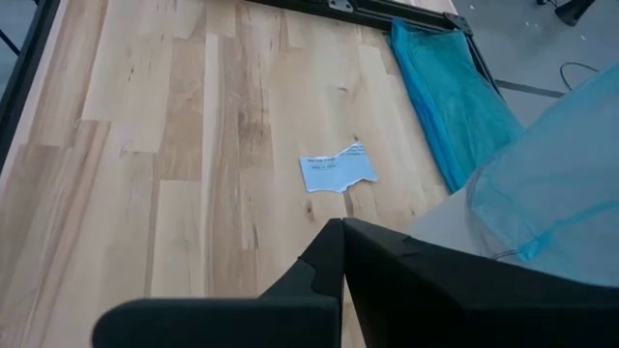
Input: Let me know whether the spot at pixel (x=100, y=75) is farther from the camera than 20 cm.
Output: yes
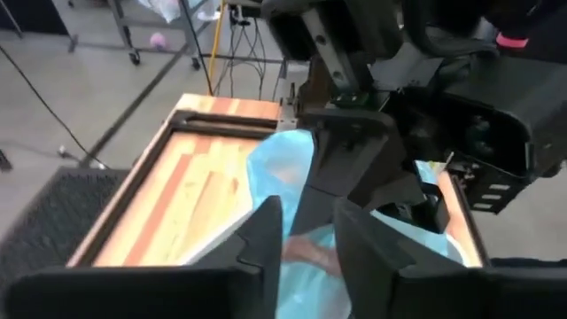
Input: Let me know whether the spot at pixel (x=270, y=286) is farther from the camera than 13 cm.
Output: no
